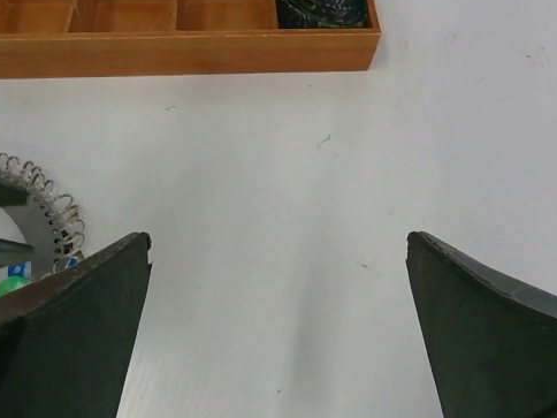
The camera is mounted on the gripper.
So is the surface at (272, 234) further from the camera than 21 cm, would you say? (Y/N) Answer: Y.
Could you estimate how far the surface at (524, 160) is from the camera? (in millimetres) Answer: 388 mm.
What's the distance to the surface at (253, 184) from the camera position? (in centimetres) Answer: 36.4 cm.
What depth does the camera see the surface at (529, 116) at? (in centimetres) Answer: 40.6 cm.
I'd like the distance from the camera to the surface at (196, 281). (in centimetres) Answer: 33.2 cm.
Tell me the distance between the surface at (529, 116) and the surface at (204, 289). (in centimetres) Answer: 32.9 cm.
